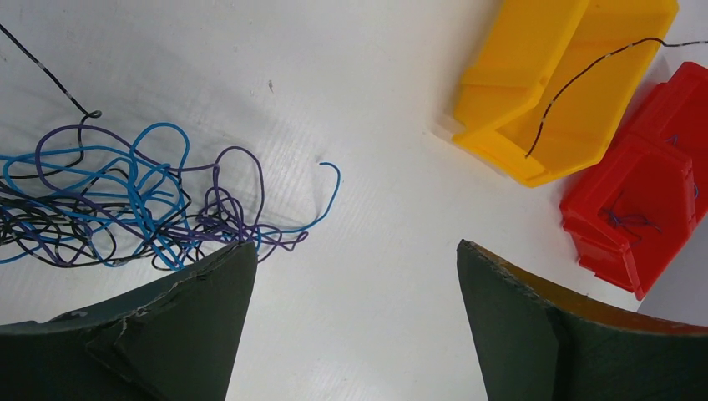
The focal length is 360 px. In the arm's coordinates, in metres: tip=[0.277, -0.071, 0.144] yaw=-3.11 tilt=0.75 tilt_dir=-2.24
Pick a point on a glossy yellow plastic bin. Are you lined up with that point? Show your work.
Glossy yellow plastic bin: pixel (552, 35)
Spot straight below the gripper: (265, 180)
Gap right in the picture: about 0.183 m
Gap up in the picture: about 0.094 m
Picture right, in the arm's axes = (cos(yaw), sin(yaw)) = (cos(-3.11), sin(-3.11)) = (-1.000, -0.032)
Picture up, in the arm's axes = (-sin(yaw), cos(yaw)) = (0.032, -1.000)
Move = gap right * picture right + gap up * picture up = 0.183 * (-1.000, -0.032) + 0.094 * (0.032, -1.000) = (-0.180, -0.100) m
Goal = tip + move = (0.277, -0.071) + (-0.180, -0.100) = (0.097, -0.171) m
Distance to move = sqrt((-0.180)^2 + (-0.100)^2) = 0.206 m
Lined up (within 0.02 m)? 0.206 >= 0.02, so no
